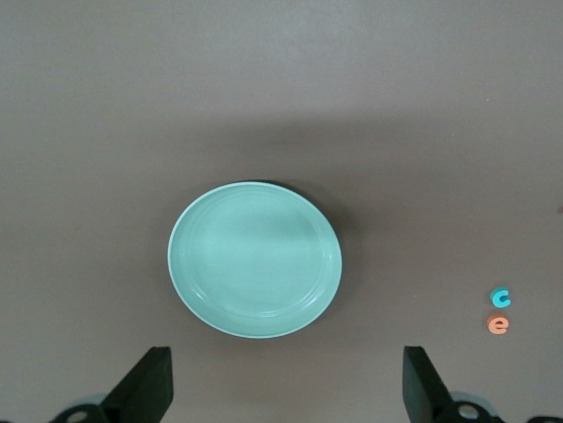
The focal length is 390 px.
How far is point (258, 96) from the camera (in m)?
0.41
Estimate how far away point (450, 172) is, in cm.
43.9
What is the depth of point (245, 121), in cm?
42.0
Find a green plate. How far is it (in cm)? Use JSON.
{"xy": [255, 257], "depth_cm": 46.7}
